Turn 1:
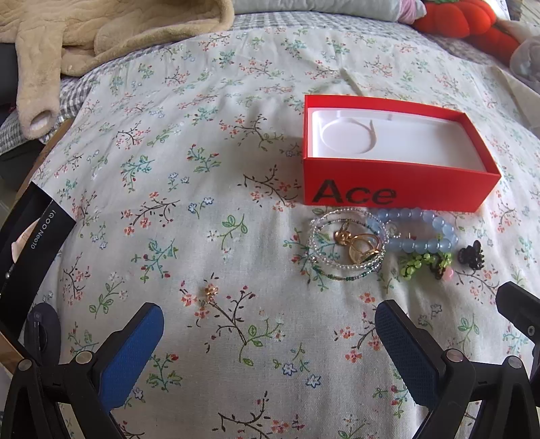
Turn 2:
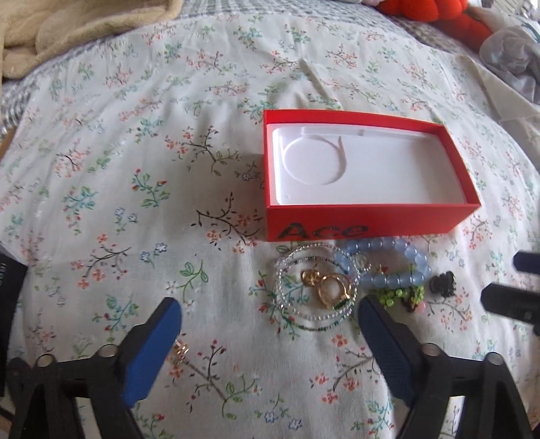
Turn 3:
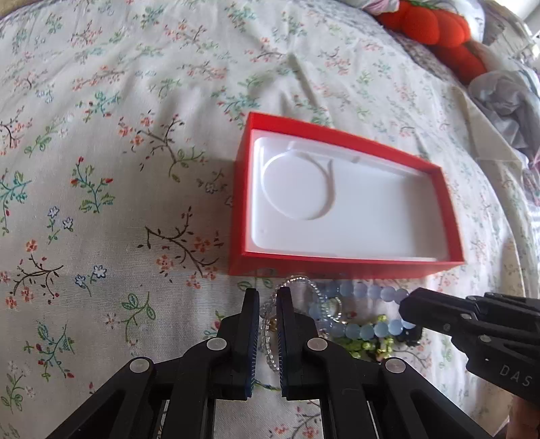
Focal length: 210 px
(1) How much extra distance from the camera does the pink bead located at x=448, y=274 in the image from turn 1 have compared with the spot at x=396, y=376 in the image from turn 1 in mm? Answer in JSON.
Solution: {"answer_mm": 29}
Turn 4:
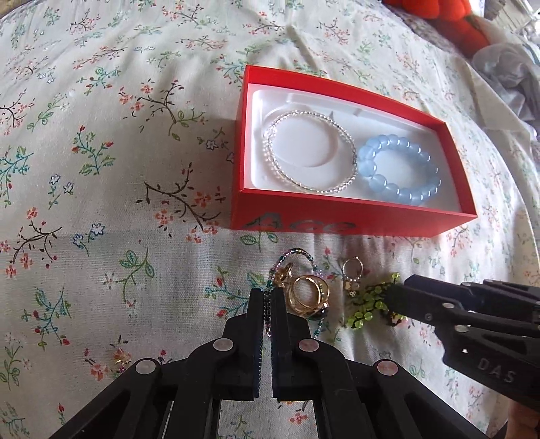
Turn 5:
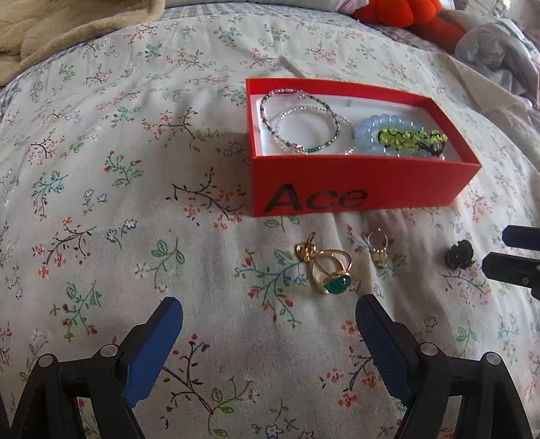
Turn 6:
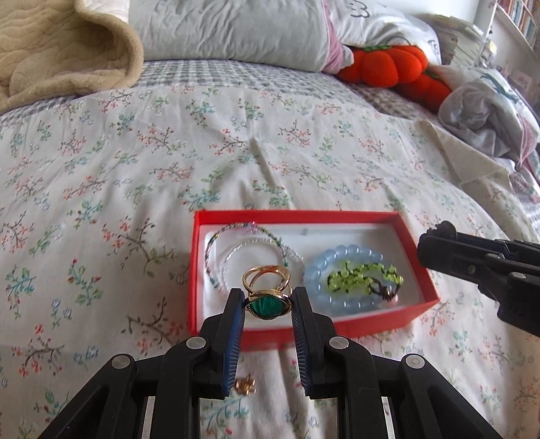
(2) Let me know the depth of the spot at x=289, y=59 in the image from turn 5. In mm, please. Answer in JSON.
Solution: {"answer_mm": 325}
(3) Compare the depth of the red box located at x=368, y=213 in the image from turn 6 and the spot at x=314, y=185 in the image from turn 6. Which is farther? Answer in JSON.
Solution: {"answer": "spot at x=314, y=185 in the image from turn 6"}
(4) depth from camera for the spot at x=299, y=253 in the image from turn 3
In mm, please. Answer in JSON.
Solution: {"answer_mm": 138}
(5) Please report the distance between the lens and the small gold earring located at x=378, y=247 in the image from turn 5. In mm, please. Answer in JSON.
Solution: {"answer_mm": 170}
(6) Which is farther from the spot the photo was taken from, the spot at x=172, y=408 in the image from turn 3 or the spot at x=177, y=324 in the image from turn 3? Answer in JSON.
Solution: {"answer": "spot at x=177, y=324 in the image from turn 3"}
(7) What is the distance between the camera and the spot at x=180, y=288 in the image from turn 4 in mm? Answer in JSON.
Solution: {"answer_mm": 137}
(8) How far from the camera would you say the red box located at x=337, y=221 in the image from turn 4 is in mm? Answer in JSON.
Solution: {"answer_mm": 147}
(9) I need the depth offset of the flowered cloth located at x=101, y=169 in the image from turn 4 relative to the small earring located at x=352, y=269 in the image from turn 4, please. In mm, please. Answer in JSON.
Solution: {"answer_mm": -35}
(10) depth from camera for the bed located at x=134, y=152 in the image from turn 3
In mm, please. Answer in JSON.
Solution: {"answer_mm": 164}
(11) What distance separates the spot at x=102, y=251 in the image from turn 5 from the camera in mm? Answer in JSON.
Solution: {"answer_mm": 139}
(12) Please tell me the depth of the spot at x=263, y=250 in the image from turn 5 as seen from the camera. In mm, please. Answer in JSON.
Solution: {"answer_mm": 159}
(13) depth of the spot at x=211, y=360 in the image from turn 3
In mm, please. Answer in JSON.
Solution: {"answer_mm": 70}
